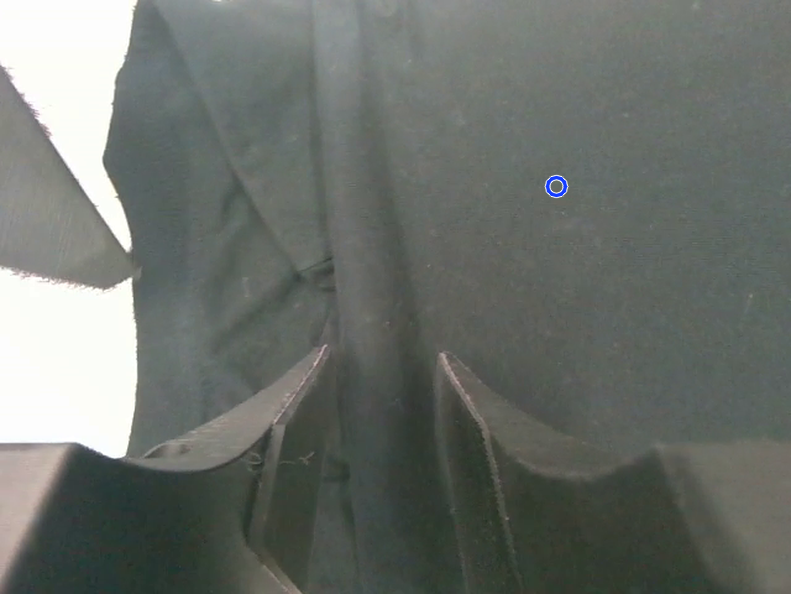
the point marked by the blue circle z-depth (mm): 156
